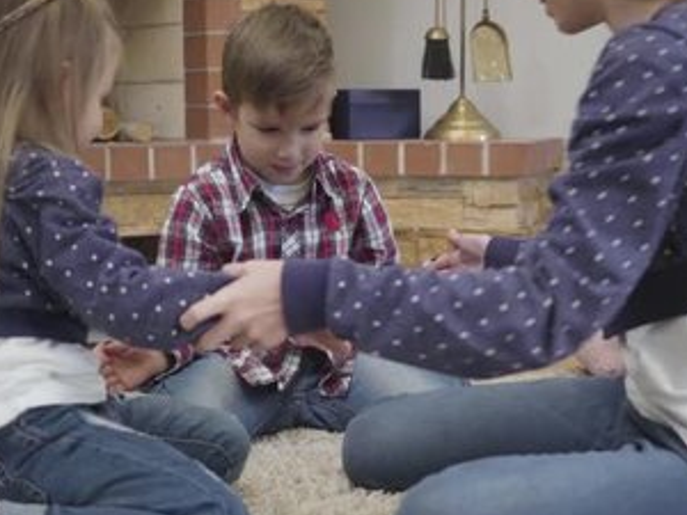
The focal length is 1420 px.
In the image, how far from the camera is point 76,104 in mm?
1348

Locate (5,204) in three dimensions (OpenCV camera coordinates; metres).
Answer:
(-0.30, -0.05, 1.28)

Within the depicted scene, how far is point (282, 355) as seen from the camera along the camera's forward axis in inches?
75.3

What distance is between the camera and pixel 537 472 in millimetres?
1166

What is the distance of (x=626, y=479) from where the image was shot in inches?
46.2

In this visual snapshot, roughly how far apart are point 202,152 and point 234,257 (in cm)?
97

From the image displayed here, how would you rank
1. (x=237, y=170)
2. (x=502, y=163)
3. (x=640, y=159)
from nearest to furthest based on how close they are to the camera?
(x=640, y=159) → (x=237, y=170) → (x=502, y=163)

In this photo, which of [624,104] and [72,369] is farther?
[72,369]

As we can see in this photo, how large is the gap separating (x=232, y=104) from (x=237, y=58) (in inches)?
3.0

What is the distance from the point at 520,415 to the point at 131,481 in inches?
15.8

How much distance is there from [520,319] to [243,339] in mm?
241

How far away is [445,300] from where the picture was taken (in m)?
1.10

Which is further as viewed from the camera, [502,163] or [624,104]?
[502,163]

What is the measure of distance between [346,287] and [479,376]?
130 mm

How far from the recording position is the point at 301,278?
3.70 ft

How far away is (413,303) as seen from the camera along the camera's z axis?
110 centimetres

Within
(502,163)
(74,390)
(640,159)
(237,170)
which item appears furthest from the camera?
(502,163)

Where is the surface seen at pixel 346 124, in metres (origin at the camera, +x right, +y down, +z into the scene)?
(0.01, -0.28, 2.99)

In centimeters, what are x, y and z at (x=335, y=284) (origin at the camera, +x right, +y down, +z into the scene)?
(-1, 2, 111)

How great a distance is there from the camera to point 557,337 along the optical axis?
109 cm

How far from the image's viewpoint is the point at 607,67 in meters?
1.15

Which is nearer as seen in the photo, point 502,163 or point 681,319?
point 681,319

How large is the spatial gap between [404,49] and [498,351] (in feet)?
7.94
